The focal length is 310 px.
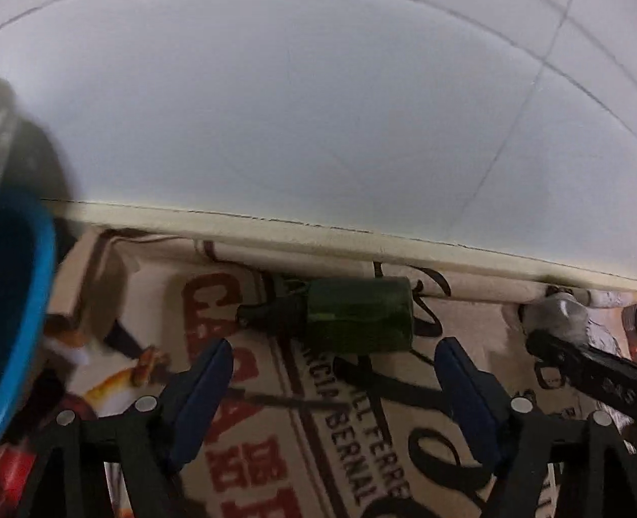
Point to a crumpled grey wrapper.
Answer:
(560, 319)

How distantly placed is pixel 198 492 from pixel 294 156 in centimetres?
17.4

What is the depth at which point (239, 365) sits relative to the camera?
5.93 inches

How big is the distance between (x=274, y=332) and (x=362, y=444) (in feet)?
0.25

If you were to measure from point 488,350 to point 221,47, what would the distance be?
0.23 meters

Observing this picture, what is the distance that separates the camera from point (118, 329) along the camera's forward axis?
141mm

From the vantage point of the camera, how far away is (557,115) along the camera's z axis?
0.12 m

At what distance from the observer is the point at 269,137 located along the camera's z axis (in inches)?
5.82

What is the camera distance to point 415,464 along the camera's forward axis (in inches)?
5.21

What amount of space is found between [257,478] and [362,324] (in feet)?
0.31

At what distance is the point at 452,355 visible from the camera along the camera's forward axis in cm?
9.6

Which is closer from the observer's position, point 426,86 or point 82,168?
point 426,86

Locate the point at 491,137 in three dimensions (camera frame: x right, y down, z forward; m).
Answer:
(0.095, -0.067, 0.143)

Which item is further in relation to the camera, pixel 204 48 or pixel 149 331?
pixel 149 331

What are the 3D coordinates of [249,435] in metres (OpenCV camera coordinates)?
(-0.034, 0.085, 0.130)

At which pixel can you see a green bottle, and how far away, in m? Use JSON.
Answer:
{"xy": [358, 321], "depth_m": 0.153}

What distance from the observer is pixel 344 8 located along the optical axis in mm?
99

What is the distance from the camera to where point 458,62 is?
114 millimetres

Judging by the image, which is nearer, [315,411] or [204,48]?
[204,48]
